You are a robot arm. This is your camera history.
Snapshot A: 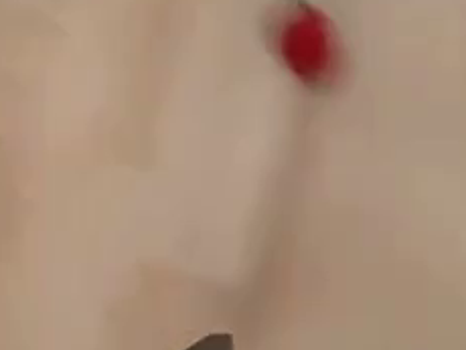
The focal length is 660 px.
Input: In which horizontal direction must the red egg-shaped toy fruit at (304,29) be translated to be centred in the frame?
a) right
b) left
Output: b
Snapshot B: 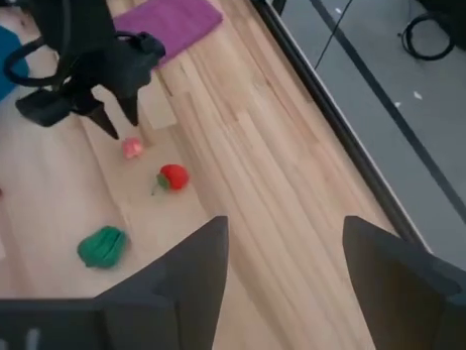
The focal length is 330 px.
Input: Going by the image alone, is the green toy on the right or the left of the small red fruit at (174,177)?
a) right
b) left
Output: b
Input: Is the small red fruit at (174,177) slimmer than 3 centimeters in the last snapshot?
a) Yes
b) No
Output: b
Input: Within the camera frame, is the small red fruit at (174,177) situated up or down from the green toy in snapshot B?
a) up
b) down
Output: a
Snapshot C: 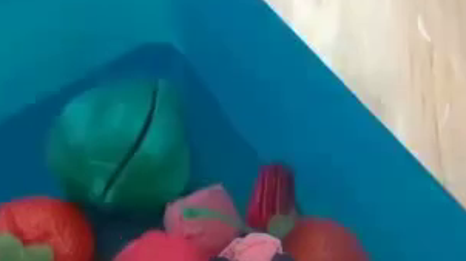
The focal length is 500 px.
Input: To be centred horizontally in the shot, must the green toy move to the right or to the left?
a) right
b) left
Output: a
